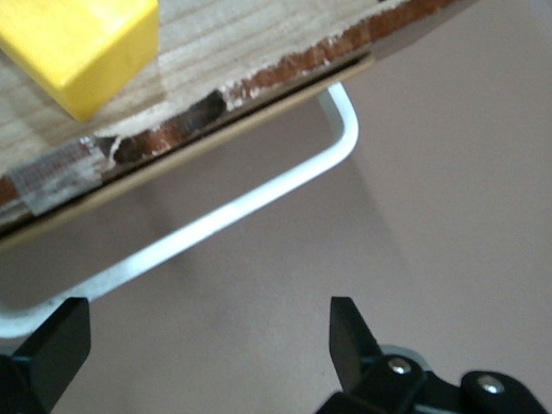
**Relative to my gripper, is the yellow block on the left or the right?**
left

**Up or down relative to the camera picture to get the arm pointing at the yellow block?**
up

